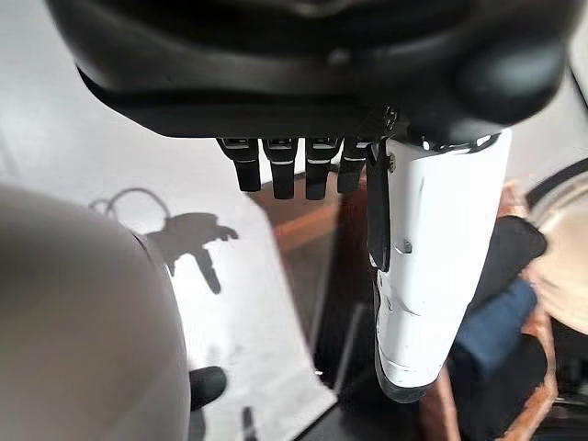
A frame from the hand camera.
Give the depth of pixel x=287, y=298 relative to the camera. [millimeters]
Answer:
678 millimeters
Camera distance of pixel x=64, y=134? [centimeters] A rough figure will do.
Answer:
50 centimeters
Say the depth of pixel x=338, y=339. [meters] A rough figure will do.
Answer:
0.74 meters
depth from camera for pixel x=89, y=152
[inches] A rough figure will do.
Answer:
20 inches
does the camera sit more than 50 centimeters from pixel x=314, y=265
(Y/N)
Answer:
Y
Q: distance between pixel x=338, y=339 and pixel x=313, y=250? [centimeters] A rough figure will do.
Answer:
23 centimeters
